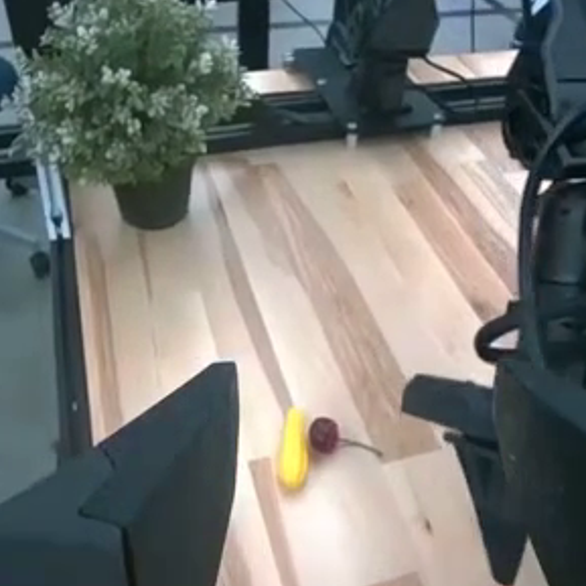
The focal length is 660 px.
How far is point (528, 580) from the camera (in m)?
0.397
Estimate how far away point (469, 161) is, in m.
0.742
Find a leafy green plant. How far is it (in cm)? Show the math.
Pixel: (130, 84)
Edge pixels: (70, 178), (183, 0)
Size in pixels = √((183 − 70)² + (178 − 0)²) = 211 px
True size ≈ 16.1 cm
Distance from the camera = focal length × true size / size in pixels = 660 × 16.1 / 211 = 50.4 cm
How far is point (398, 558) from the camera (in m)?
0.403
